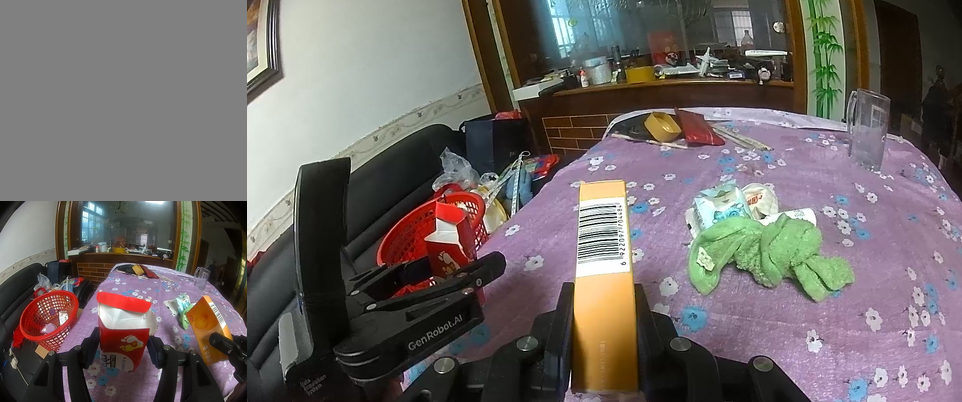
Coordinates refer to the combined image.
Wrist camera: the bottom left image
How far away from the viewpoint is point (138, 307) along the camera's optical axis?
8.5cm

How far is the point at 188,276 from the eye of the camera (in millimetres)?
637

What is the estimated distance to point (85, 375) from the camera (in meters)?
0.12

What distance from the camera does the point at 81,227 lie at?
0.88 m

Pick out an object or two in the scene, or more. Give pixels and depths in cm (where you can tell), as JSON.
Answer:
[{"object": "sofa", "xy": [18, 287]}, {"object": "red mesh basket", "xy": [47, 317]}, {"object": "purple tablecloth", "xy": [139, 290], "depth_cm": 38.3}]

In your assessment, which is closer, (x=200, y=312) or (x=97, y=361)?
(x=200, y=312)

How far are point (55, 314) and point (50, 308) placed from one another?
0.115 feet

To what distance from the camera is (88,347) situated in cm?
7.6

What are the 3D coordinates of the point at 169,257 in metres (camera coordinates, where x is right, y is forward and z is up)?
(0.482, 0.810, 0.487)

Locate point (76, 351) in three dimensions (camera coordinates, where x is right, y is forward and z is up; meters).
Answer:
(-0.040, 0.068, -0.041)

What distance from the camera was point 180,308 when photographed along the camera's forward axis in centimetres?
25.0

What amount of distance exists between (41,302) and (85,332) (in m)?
0.23

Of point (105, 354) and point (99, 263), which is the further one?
point (99, 263)

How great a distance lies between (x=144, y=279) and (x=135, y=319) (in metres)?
0.45

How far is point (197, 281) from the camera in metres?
0.49

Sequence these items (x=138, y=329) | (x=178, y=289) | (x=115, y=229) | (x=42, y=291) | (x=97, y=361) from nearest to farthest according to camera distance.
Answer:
1. (x=138, y=329)
2. (x=97, y=361)
3. (x=178, y=289)
4. (x=42, y=291)
5. (x=115, y=229)

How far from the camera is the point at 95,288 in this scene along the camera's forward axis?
44.02 inches

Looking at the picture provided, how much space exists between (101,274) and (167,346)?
1028 mm
